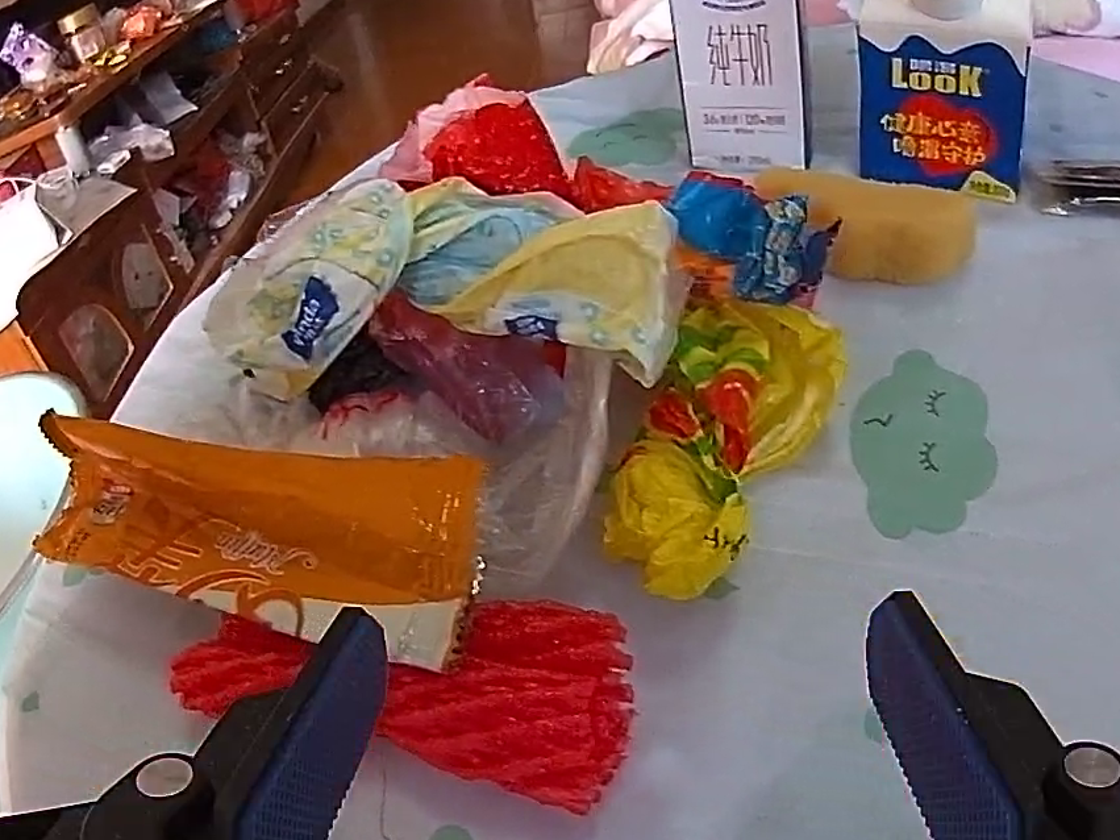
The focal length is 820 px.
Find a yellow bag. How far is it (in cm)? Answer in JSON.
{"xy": [710, 449], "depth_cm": 19.8}
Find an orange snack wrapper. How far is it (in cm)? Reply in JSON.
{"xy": [277, 522], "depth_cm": 18.2}
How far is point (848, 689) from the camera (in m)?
0.175
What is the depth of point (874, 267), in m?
0.279
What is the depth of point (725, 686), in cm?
18.1
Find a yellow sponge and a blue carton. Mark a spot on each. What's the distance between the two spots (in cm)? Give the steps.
Yellow sponge: at (892, 233), depth ≈ 27.0 cm
Blue carton: at (948, 67), depth ≈ 29.2 cm
Difference across the image ≈ 8.6 cm
Depth difference = 29.2 - 27.0 = 2.2 cm
Straight-line distance = sqrt(difference across the image^2 + depth difference^2) = sqrt(8.6^2 + 2.2^2) = 8.9 cm
